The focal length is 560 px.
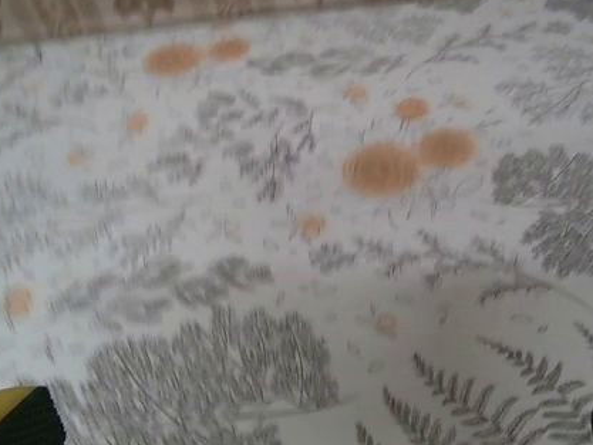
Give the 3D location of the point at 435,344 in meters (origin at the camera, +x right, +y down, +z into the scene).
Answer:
(0.060, 0.052, 0.237)

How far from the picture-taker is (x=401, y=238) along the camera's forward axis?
27.5 centimetres

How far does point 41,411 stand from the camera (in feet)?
0.300

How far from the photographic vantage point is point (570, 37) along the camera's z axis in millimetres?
367

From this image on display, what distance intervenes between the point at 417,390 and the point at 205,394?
0.285 ft

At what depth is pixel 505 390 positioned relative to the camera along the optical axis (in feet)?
0.727

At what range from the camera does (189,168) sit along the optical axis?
12.65 inches

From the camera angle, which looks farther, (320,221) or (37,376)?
(320,221)

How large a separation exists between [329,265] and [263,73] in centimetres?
16.4

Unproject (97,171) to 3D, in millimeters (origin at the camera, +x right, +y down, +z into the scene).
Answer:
(-115, -30, 327)

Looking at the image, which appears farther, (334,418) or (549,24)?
(549,24)

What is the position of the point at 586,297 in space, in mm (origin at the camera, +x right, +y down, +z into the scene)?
(130, 34, 243)

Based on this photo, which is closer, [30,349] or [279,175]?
[30,349]

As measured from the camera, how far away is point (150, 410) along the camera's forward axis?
0.763 feet

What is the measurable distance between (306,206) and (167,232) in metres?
0.074

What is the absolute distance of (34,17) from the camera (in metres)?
0.444

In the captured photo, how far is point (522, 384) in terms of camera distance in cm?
22.2

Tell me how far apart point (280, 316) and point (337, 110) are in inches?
5.74

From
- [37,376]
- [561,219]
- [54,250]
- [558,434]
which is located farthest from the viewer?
[54,250]

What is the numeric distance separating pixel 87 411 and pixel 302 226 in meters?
0.127

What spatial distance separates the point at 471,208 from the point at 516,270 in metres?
0.042

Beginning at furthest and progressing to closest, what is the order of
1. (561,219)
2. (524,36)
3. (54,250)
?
(524,36) → (54,250) → (561,219)

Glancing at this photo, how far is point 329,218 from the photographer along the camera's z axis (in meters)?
0.288
